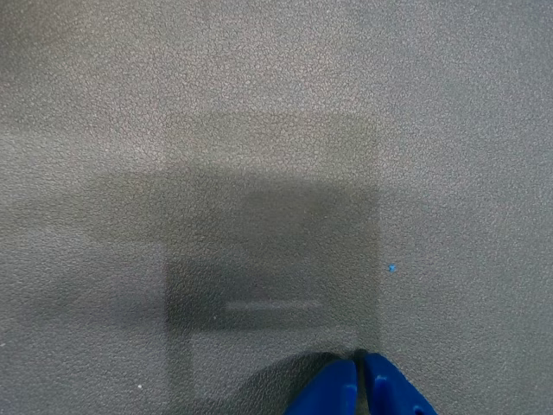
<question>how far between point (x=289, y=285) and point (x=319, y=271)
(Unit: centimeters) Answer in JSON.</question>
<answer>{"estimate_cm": 1.0}</answer>
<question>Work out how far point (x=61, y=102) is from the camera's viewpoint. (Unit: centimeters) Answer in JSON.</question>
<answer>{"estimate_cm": 8.5}</answer>
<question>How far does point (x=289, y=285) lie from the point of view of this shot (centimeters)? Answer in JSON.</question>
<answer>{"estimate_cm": 9.0}</answer>
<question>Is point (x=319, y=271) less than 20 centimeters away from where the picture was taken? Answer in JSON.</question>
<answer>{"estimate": true}</answer>
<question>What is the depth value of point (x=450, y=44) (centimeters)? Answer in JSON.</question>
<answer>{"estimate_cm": 9.6}</answer>
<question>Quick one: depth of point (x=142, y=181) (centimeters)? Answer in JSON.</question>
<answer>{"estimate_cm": 8.6}</answer>
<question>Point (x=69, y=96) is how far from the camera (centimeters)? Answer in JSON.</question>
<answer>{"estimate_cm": 8.5}</answer>
